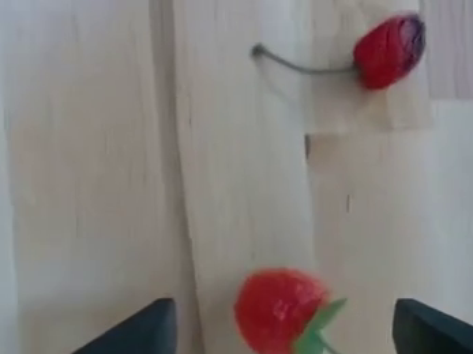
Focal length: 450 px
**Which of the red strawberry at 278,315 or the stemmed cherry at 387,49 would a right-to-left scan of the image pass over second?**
the red strawberry

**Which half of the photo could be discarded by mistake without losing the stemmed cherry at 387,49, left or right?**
left

